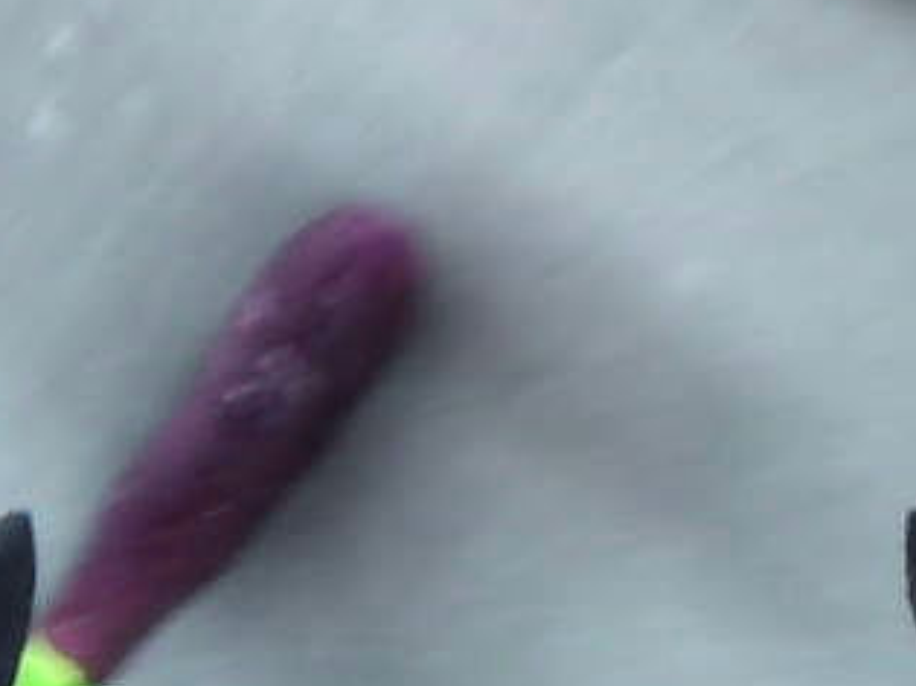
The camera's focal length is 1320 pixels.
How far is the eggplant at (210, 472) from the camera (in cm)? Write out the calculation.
True size ≈ 3.6 cm
Opposite edges: (155, 433), (266, 513)
Apparent size = √((266 − 155)² + (513 − 433)²) = 137 px
Depth = focal length × true size / apparent size = 1320 × 3.6 / 137 = 34.7 cm
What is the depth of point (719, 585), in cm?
33.3
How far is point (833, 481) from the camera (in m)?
0.34
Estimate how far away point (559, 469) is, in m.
0.35
